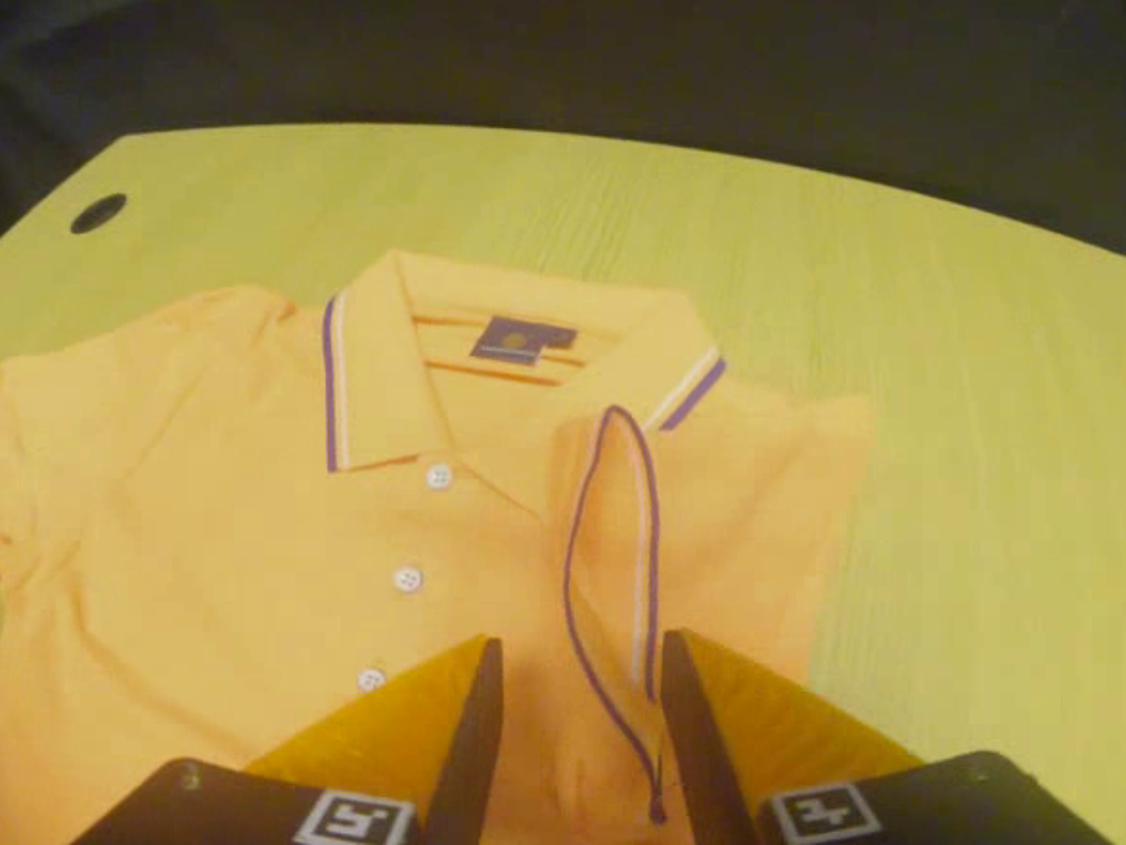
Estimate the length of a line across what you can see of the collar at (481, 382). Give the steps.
Actual span ≈ 15.3 cm
Endpoints: (325, 360), (689, 412)
Span in pixels = √((689 - 325)² + (412 - 360)²) = 368 px
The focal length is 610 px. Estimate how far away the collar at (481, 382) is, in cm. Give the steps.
Depth = focal length × actual span / span in pixels = 610 × 15.3 / 368 = 25.4 cm
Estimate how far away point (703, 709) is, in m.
0.110
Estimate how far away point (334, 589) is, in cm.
18.2
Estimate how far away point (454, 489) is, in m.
0.211
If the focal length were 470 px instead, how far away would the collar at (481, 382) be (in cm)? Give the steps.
Depth = focal length × actual span / span in pixels = 470 × 15.3 / 368 = 19.5 cm
